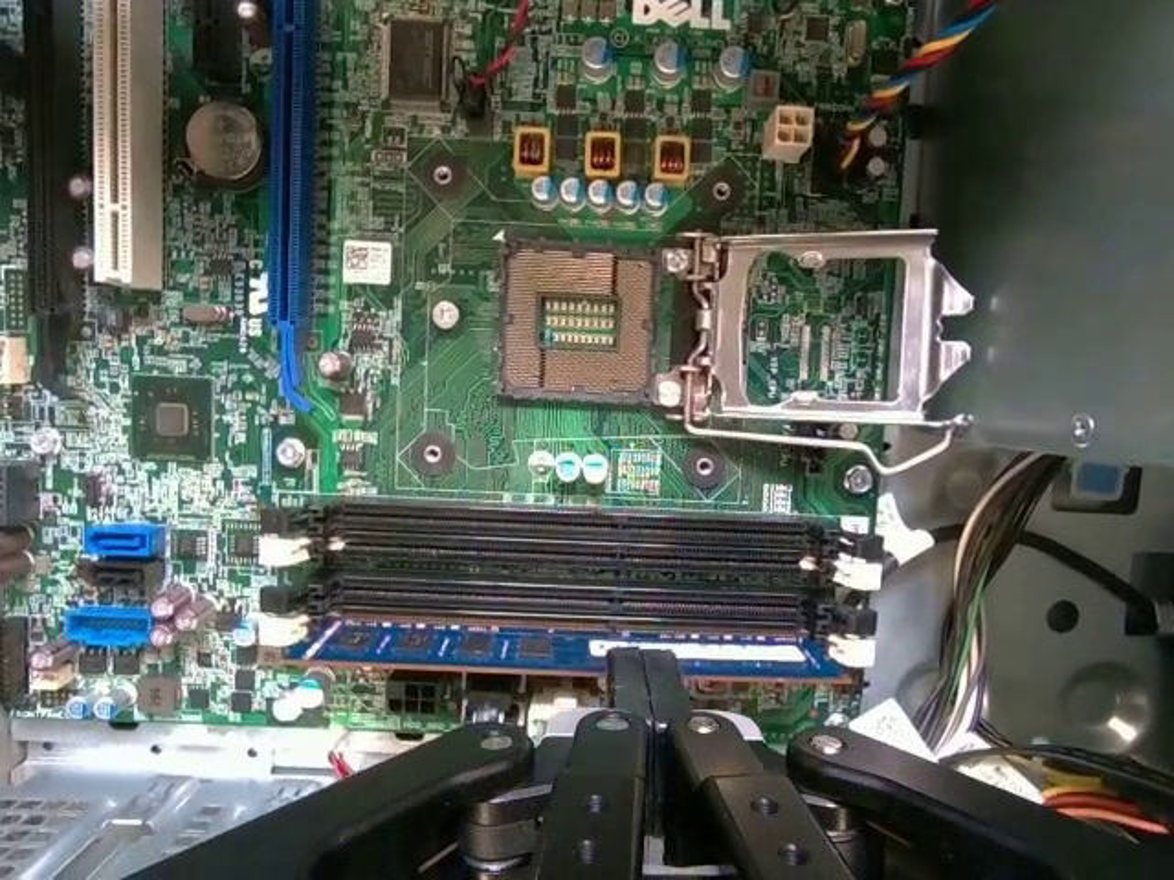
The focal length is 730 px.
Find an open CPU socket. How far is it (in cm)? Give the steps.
Position in the image: (578, 321)
Edges: (573, 398), (582, 246)
Size in the image = √((582 - 573)² + (398 - 246)²) = 152 px
Actual size ≈ 4.1 cm
Depth = focal length · actual size / size in the image = 730 · 4.1 / 152 = 19.7 cm
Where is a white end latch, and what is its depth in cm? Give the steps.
Position in the image: (848, 646)
Edges: (828, 651), (874, 651)
Size in the image = 874 - 828 = 46 px
Actual size ≈ 1.2 cm
Depth = focal length · actual size / size in the image = 730 · 1.2 / 46 = 19.0 cm
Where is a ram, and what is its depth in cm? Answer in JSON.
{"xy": [553, 646], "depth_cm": 18.5}
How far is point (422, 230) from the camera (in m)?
0.195
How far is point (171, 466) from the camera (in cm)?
19.9
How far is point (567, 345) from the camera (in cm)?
19.7
